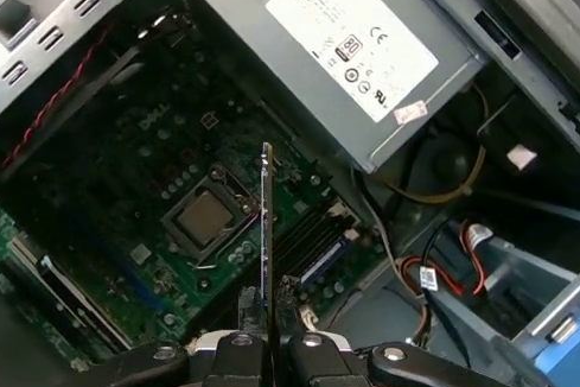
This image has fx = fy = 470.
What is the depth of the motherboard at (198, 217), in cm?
36.6
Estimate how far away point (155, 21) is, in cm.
32.8
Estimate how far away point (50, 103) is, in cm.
21.5
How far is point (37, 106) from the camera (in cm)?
22.1
